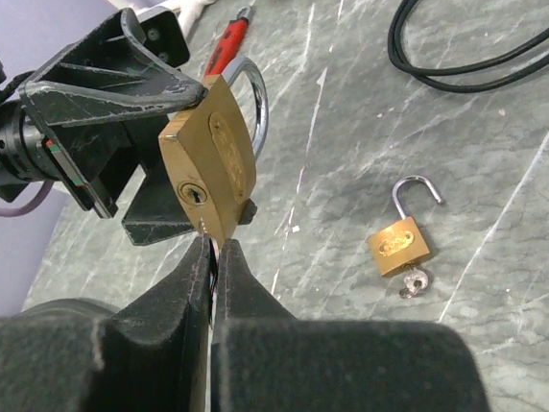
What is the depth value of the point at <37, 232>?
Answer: It's roughly 690 millimetres from the lens.
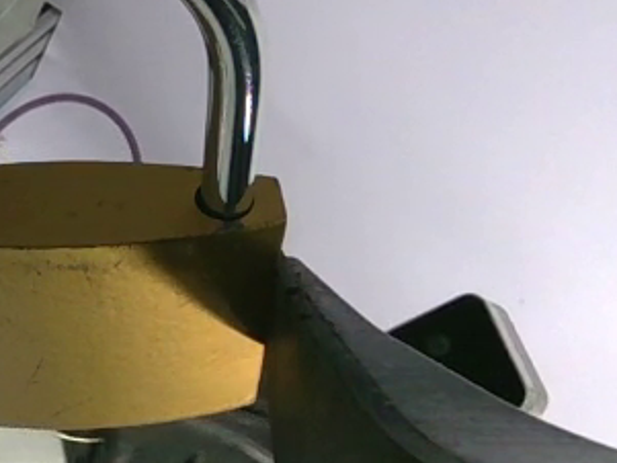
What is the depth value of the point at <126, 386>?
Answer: It's roughly 129 millimetres from the lens.
